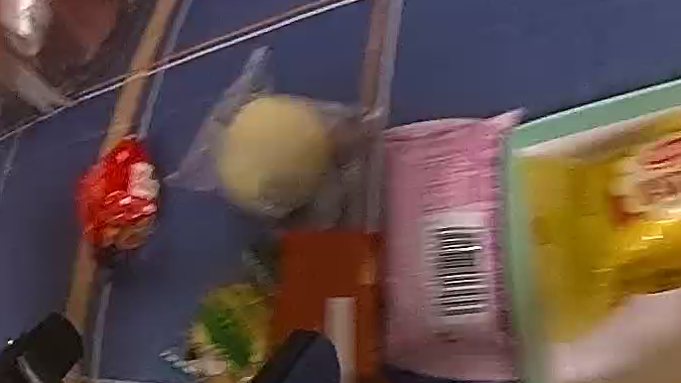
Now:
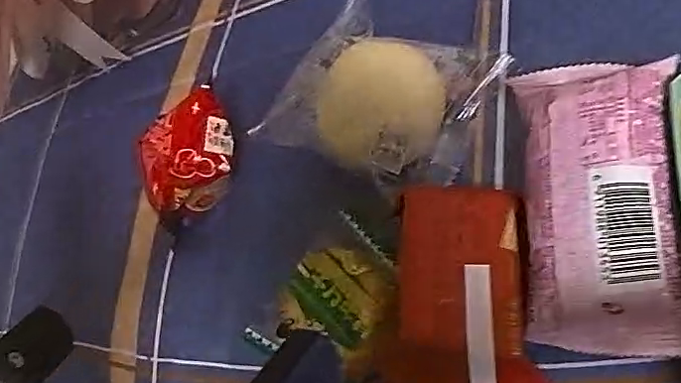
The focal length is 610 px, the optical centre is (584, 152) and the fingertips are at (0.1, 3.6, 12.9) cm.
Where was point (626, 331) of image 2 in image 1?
[463, 358]
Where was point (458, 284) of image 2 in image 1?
[324, 315]
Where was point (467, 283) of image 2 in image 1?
[332, 314]
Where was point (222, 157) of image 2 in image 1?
[148, 199]
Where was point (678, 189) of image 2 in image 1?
[508, 232]
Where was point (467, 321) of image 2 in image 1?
[334, 347]
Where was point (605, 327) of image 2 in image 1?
[444, 355]
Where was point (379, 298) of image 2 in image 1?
[269, 325]
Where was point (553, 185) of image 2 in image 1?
[401, 228]
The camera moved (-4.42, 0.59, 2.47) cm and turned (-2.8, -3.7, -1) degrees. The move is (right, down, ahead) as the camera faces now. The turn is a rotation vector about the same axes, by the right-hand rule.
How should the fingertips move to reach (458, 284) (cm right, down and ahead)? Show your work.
In image 1: (324, 315)
Lens distortion: too large to triangulate
Estimated depth ≈ 19.5 cm
Right of the camera ≈ -4.2 cm
Down from the camera ≈ 4.3 cm
From the fingertips = (right, down, depth) - fingertips = (-4.2, 4.3, 19.5) - (0.1, 3.6, 12.9) = (-4.3, 0.7, 6.6) cm
Between the fingers? no
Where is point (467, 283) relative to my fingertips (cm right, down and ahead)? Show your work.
In image 1: (332, 314)
Lens distortion: too large to triangulate
Estimated depth ≈ 19.6 cm
Right of the camera ≈ -3.9 cm
Down from the camera ≈ 4.3 cm
From the fingertips = (right, down, depth) - fingertips = (-3.9, 4.3, 19.6) - (0.1, 3.6, 12.9) = (-4.0, 0.7, 6.7) cm
Between the fingers? no
